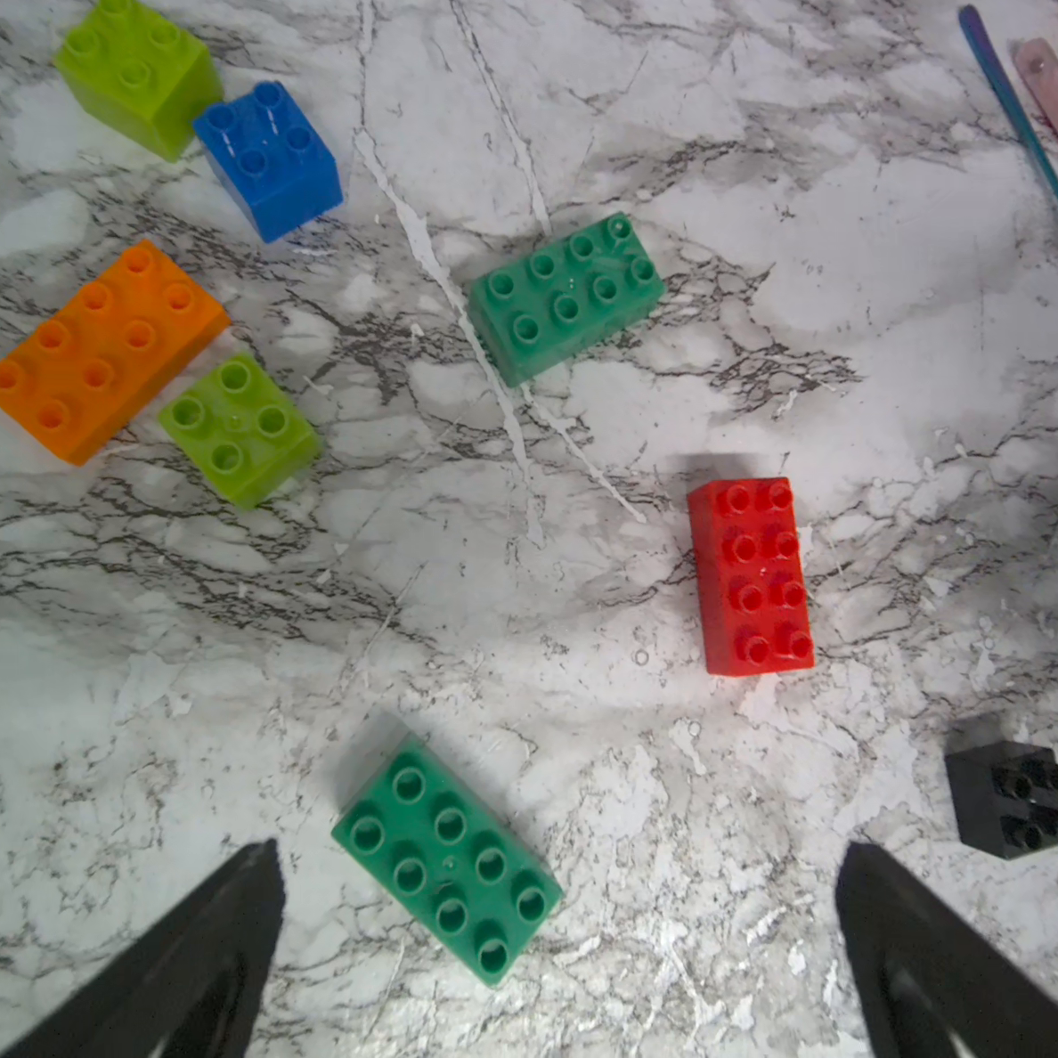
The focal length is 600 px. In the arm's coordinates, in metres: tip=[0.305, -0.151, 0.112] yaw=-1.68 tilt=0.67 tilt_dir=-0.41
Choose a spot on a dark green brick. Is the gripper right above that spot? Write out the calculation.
Dark green brick: at (446, 858)
Going straight down, the gripper lands at: (477, 755)
Error right in the image ≈ -0.011 m
Error up in the image ≈ -0.023 m
Image right, in the arm's axes = (cos(yaw), sin(yaw)) = (cos(-1.68), sin(-1.68)) = (-0.109, -0.994)
Image up, in the arm's axes = (-sin(yaw), cos(yaw)) = (0.994, -0.109)
Move = error right × image right + error up × image up = -0.011 × (-0.109, -0.994) + (-0.023) × (0.994, -0.109) = (-0.022, 0.013) m
Goal = tip + move = (0.305, -0.151) + (-0.022, 0.013) = (0.283, -0.138) m
Distance to move = √((-0.022)² + 0.013²) = 0.026 m
Lined up (within 0.02 m)? 0.026 ≥ 0.02, so no
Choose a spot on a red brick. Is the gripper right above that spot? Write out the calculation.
Red brick: at (749, 578)
Going straight down, the gripper lands at: (477, 755)
Error right in the image ≈ 0.088 m
Error up in the image ≈ 0.054 m
Image right, in the arm's axes = (cos(yaw), sin(yaw)) = (cos(-1.68), sin(-1.68)) = (-0.109, -0.994)
Image up, in the arm's axes = (-sin(yaw), cos(yaw)) = (0.994, -0.109)
Move = error right × image right + error up × image up = 0.088 × (-0.109, -0.994) + 0.054 × (0.994, -0.109) = (0.044, -0.093) m
Goal = tip + move = (0.305, -0.151) + (0.044, -0.093) = (0.349, -0.244) m
Distance to move = √(0.044² + (-0.093)²) = 0.103 m
Lined up (within 0.02 m)? 0.103 ≥ 0.02, so no
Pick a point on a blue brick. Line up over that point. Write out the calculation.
Blue brick: at (270, 159)
Going straight down, the gripper lands at: (477, 755)
Error right in the image ≈ -0.070 m
Error up in the image ≈ 0.171 m
Image right, in the arm's axes = (cos(yaw), sin(yaw)) = (cos(-1.68), sin(-1.68)) = (-0.109, -0.994)
Image up, in the arm's axes = (-sin(yaw), cos(yaw)) = (0.994, -0.109)
Move = error right × image right + error up × image up = -0.070 × (-0.109, -0.994) + 0.171 × (0.994, -0.109) = (0.178, 0.051) m
Goal = tip + move = (0.305, -0.151) + (0.178, 0.051) = (0.483, -0.100) m
Distance to move = √(0.178² + 0.051²) = 0.185 m
Already lined up (within 0.02 m)? 0.185 ≥ 0.02, so no
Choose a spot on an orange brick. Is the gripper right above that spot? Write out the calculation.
Orange brick: at (103, 350)
Going straight down, the gripper lands at: (477, 755)
Error right in the image ≈ -0.115 m
Error up in the image ≈ 0.115 m
Image right, in the arm's axes = (cos(yaw), sin(yaw)) = (cos(-1.68), sin(-1.68)) = (-0.109, -0.994)
Image up, in the arm's axes = (-sin(yaw), cos(yaw)) = (0.994, -0.109)
Move = error right × image right + error up × image up = -0.115 × (-0.109, -0.994) + 0.115 × (0.994, -0.109) = (0.127, 0.102) m
Goal = tip + move = (0.305, -0.151) + (0.127, 0.102) = (0.432, -0.049) m
Distance to move = √(0.127² + 0.102²) = 0.163 m
Lined up (within 0.02 m)? 0.163 ≥ 0.02, so no
